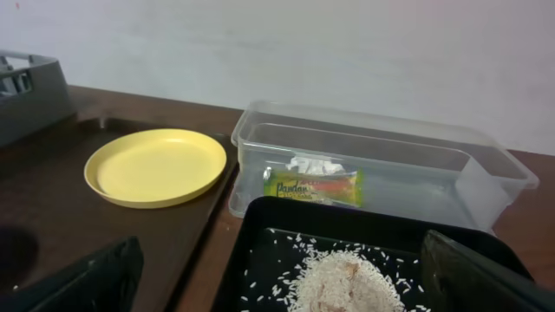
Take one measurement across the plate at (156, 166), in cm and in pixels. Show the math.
Actual size ≈ 18.0 cm
Edges: (83, 174), (226, 163)
Apparent size = √((226 - 83)² + (174 - 163)²) = 143 px
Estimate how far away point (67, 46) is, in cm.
62.8
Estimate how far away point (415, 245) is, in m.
0.30
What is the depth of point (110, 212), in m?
0.32
